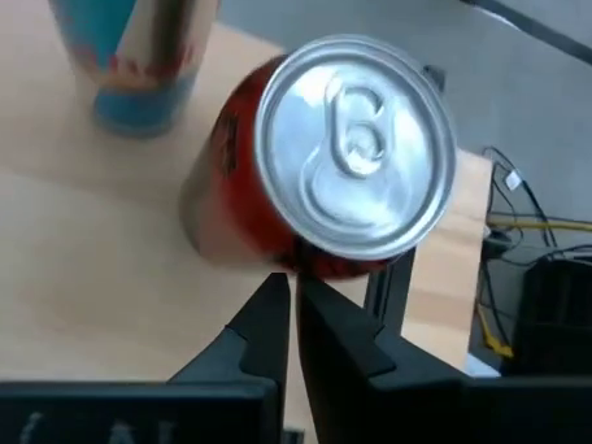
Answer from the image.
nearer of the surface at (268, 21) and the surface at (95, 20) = the surface at (95, 20)
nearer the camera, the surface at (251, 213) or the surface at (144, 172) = the surface at (251, 213)
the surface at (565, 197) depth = 165 cm
